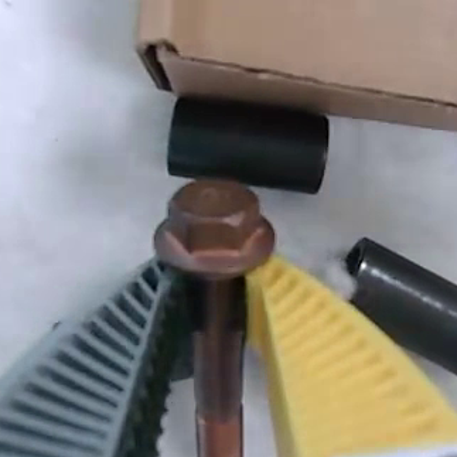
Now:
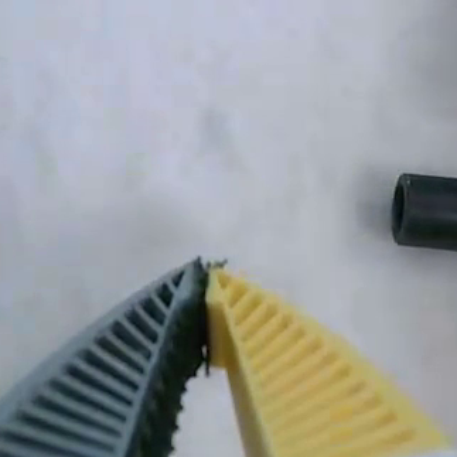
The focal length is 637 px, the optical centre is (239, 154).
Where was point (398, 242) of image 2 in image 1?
hidden
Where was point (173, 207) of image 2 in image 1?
out of view
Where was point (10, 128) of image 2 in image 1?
out of view
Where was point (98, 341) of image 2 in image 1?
on the gripper
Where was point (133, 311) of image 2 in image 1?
on the gripper
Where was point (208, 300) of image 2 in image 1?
on the gripper
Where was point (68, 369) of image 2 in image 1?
on the gripper
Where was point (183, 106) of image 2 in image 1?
out of view
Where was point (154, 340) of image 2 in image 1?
on the gripper
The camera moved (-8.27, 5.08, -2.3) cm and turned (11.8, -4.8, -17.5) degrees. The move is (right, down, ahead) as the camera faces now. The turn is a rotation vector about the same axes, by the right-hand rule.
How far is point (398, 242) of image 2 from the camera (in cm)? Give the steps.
Match in image 1: hidden, so can't triangulate
Estimated depth ≈ 15.6 cm
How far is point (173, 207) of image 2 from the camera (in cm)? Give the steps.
Match in image 1: out of view, so can't triangulate
Estimated depth ≈ 16.6 cm
